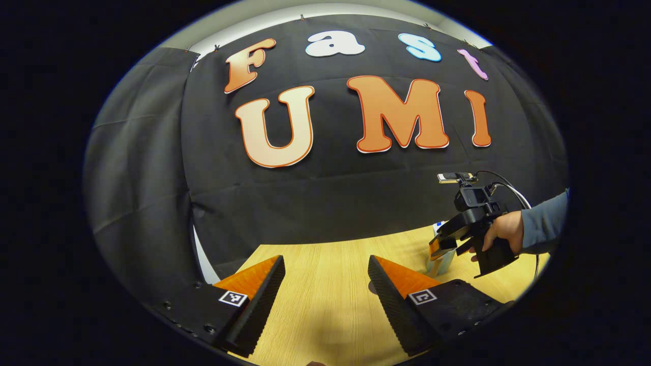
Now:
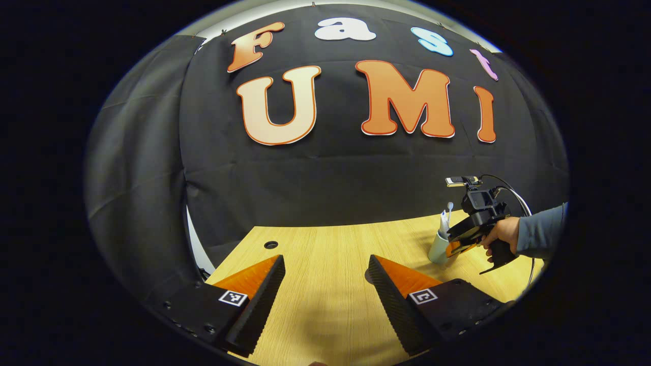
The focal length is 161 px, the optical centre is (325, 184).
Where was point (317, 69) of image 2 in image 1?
[311, 89]
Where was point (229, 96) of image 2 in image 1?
[228, 118]
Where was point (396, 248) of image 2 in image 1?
[399, 258]
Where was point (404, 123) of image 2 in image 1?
[398, 138]
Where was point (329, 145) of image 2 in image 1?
[327, 165]
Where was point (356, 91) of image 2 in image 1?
[349, 110]
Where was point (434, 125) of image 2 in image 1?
[428, 137]
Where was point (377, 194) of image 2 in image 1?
[377, 209]
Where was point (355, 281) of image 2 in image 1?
[359, 292]
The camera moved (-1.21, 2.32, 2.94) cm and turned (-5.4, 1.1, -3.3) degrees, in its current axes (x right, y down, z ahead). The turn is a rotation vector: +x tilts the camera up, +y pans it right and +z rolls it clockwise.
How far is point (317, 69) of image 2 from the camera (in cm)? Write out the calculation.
Same point in image 1: (311, 89)
Lens distortion: too large to triangulate
Depth ≈ 48.4 cm
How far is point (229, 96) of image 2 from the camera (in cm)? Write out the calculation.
Same point in image 1: (228, 118)
Lens distortion: too large to triangulate
Depth ≈ 56.2 cm
